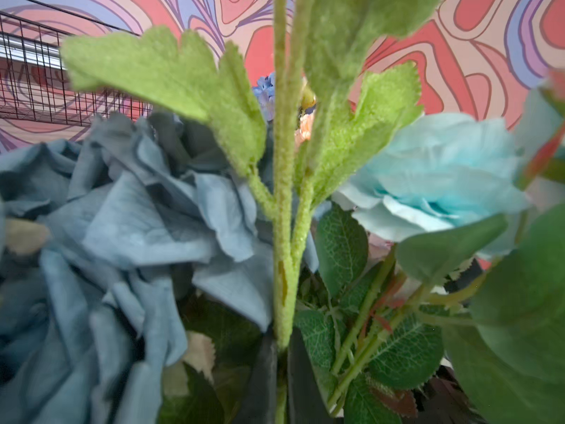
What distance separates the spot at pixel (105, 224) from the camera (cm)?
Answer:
7 centimetres
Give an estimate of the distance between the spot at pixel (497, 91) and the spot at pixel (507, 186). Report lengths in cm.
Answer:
56 centimetres
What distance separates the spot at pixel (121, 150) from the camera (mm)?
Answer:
73 millimetres
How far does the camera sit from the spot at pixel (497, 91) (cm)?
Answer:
46 centimetres
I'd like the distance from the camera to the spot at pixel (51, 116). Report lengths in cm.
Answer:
39 centimetres
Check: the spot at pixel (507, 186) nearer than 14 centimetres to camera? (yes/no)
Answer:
Yes
